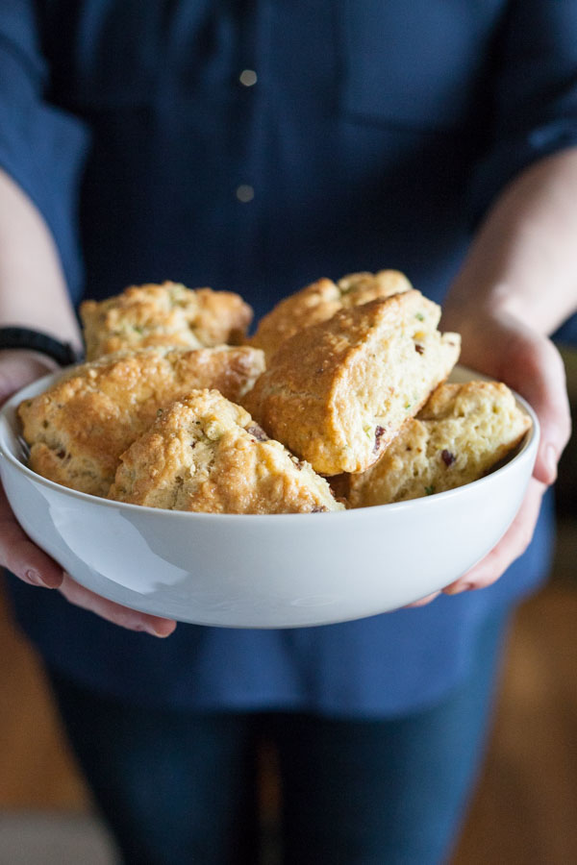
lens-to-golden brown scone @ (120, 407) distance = 20.1 in
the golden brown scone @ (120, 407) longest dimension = 4.1 in
